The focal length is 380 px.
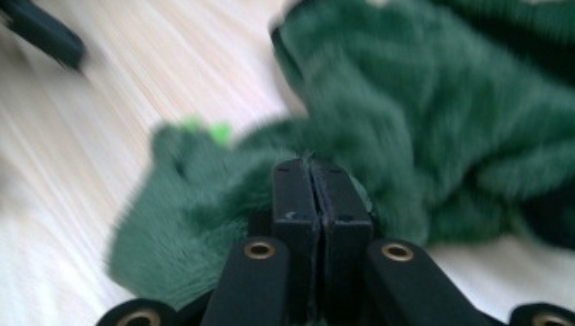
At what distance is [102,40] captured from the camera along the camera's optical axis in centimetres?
22.1

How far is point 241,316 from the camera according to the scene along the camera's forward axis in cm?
5.4

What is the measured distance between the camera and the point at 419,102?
142mm

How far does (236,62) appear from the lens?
21.0 centimetres

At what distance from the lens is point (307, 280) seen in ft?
0.254

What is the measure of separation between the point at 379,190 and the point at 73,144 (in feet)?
0.502

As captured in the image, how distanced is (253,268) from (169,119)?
0.144 meters

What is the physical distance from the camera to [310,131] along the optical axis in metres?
0.140

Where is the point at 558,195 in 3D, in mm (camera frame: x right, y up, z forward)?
(86, -10, 122)

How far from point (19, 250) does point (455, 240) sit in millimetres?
185

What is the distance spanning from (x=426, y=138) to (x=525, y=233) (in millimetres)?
50

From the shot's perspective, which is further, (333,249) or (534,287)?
(534,287)

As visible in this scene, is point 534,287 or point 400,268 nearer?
point 400,268

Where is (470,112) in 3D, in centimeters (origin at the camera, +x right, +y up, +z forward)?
(6.3, 1.7, 13.3)

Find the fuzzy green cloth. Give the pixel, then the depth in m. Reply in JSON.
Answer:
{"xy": [438, 128], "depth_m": 0.136}

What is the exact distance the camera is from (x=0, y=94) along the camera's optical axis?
0.204m

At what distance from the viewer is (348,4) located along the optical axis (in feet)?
0.570

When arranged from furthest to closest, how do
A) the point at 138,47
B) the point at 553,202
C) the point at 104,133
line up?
the point at 138,47
the point at 104,133
the point at 553,202
